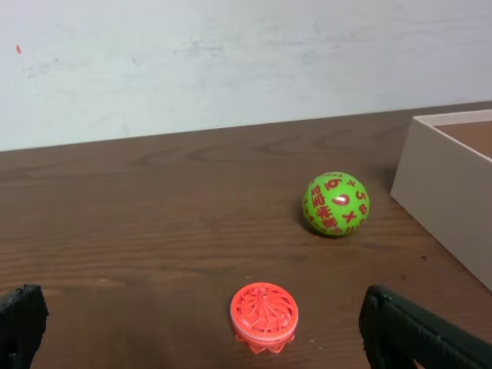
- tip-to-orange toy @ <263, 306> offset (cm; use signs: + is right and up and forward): 5, -13, 12
